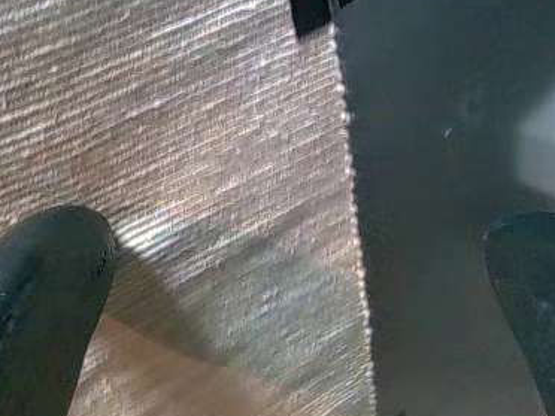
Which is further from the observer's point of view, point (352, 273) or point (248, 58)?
point (352, 273)

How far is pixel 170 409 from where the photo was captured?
12.0 cm

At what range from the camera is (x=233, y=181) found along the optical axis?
0.109 meters

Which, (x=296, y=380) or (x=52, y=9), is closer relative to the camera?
(x=52, y=9)

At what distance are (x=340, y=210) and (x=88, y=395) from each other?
60 millimetres

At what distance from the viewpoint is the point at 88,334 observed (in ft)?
0.297

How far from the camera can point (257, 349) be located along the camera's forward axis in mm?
128

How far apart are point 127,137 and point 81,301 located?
0.026m

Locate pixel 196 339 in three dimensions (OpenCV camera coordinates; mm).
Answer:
(-16, 25, 117)

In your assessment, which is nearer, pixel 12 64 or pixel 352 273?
pixel 12 64

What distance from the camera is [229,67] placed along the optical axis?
0.100 m

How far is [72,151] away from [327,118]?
48 mm

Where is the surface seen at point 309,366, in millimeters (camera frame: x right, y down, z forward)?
(7, 36, 140)

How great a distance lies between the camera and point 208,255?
11.2cm

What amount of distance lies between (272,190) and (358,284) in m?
0.037

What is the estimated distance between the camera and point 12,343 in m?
0.065

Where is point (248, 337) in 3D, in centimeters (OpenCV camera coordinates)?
(-0.6, 2.6, 12.5)

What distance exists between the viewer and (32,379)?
0.071 m

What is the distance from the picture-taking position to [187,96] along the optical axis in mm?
98

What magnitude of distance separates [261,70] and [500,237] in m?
0.047

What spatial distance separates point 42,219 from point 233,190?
0.114ft
